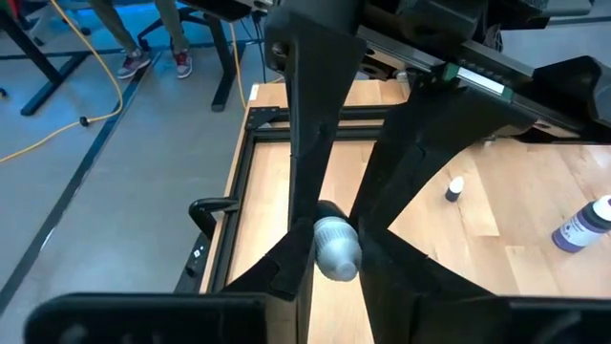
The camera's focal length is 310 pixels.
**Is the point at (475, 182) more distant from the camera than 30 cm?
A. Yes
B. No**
A.

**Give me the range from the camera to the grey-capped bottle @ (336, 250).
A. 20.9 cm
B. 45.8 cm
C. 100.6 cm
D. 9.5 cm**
D.

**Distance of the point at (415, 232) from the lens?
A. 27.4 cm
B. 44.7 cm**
B.

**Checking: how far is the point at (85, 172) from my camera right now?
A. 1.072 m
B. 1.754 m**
B.

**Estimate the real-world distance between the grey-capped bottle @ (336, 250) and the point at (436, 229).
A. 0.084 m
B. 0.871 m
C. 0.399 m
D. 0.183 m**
C.

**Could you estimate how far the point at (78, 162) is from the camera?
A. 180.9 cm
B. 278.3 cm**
A.

